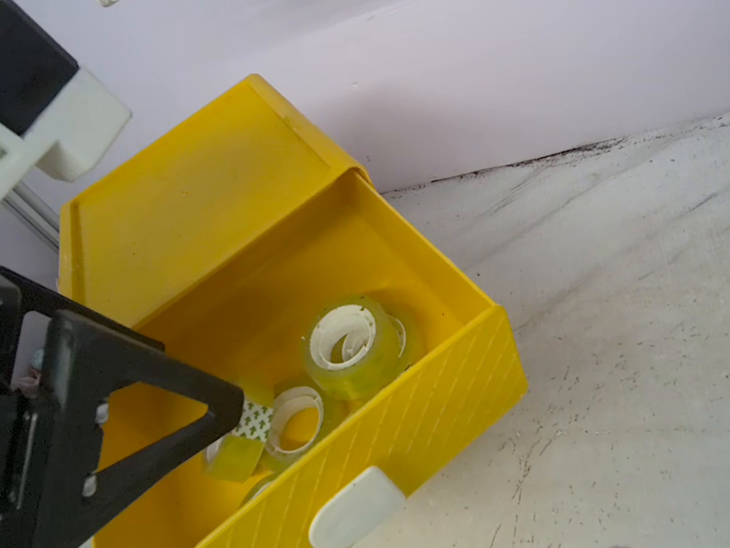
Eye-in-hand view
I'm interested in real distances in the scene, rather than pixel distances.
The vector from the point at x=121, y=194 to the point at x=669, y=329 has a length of 42 centimeters.
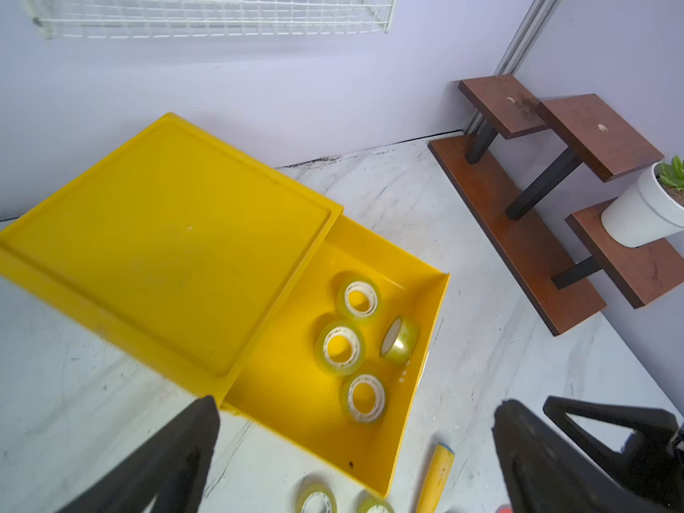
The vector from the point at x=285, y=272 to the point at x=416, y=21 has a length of 46 centimeters.
